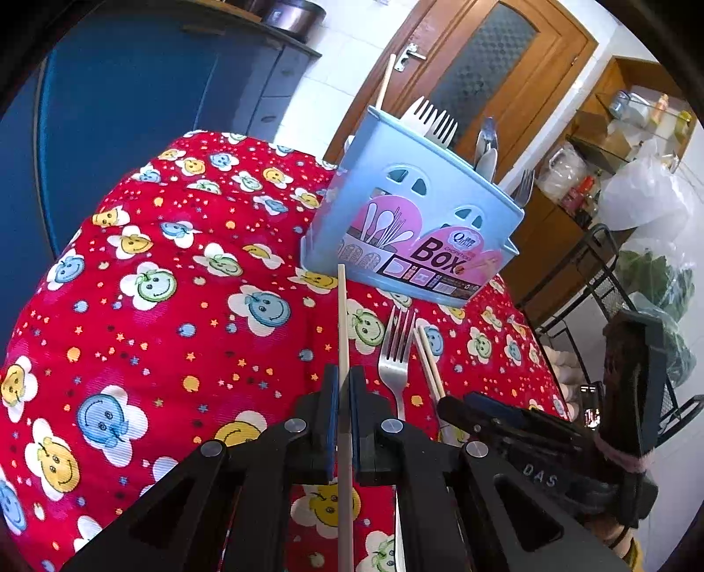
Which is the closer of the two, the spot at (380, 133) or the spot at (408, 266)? spot at (380, 133)
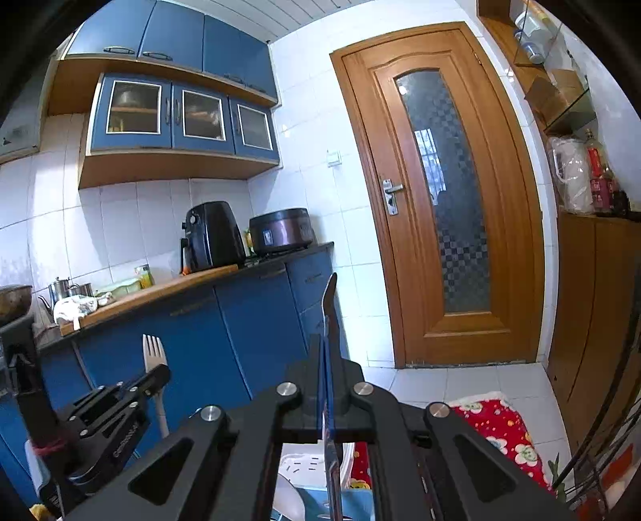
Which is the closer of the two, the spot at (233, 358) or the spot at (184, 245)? spot at (233, 358)
